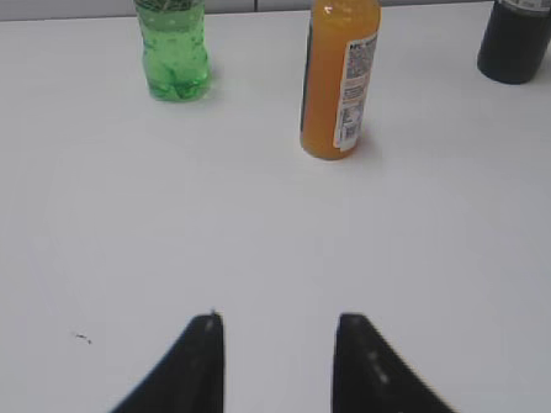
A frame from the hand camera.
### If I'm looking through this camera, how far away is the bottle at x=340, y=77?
Somewhere near 45.6 cm.

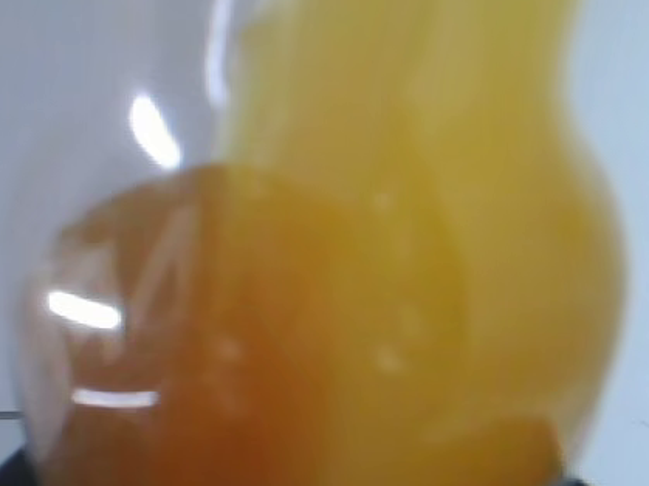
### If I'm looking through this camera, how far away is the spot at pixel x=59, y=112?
Somewhere near 29.7 cm.

